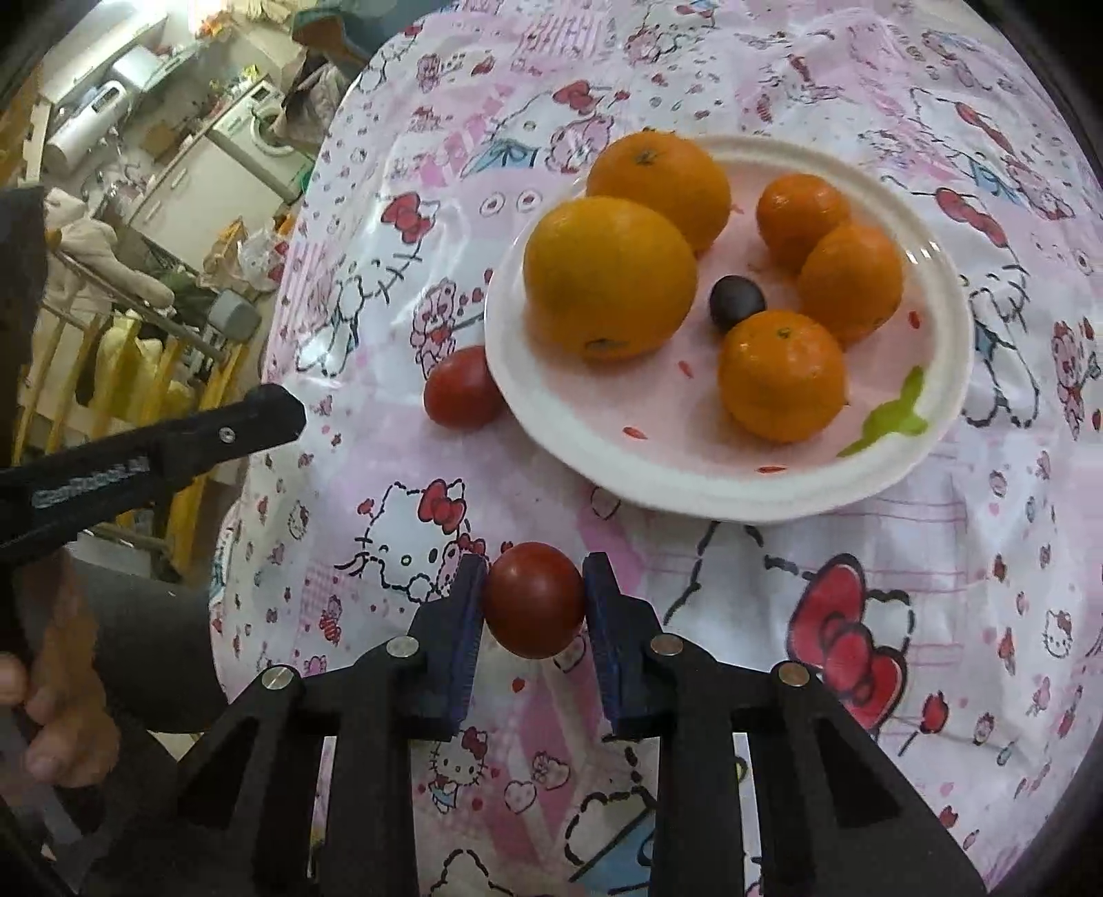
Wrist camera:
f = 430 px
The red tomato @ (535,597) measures 3.1 centimetres across.
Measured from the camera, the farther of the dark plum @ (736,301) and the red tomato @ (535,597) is the dark plum.
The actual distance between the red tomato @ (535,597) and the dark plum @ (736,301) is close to 12.2 centimetres.
